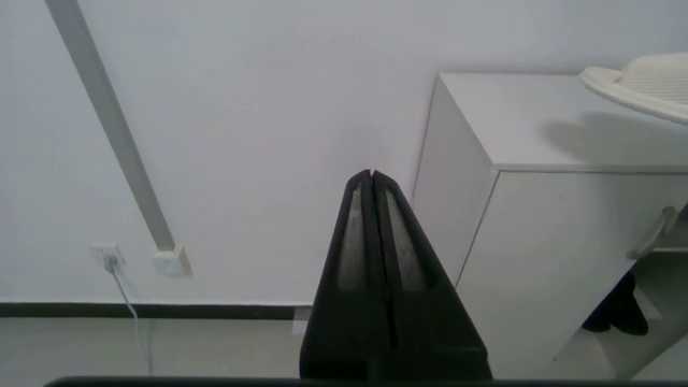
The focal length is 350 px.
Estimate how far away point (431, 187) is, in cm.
57.5
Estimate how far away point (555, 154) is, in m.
0.349
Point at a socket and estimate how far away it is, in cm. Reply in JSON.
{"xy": [101, 251], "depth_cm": 83.0}
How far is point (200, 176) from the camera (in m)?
0.683
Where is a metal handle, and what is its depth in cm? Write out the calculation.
Location: (662, 227)
Edge pixels: (635, 260), (676, 209)
Size in the image = √((676 - 635)² + (260 - 209)²) = 65 px
Real size ≈ 8.0 cm
Depth = focal length · real size / size in the image = 350 · 8.0 / 65 = 43.1 cm
